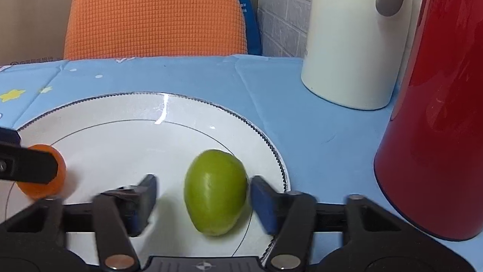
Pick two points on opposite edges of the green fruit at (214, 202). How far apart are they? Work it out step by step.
Physical span ≈ 4.5 cm
Endpoints: (211, 235), (219, 150)
Span in the image = √((219 - 211)² + (235 - 150)²) = 85 px
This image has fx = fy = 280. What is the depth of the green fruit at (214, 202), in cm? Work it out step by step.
Distance = focal length × physical span / span in the image = 280 × 4.5 / 85 = 14.8 cm
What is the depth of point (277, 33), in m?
0.78
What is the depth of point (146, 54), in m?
0.52
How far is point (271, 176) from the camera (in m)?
0.17
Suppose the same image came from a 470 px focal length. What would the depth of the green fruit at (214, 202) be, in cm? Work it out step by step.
Distance = focal length × physical span / span in the image = 470 × 4.5 / 85 = 24.9 cm
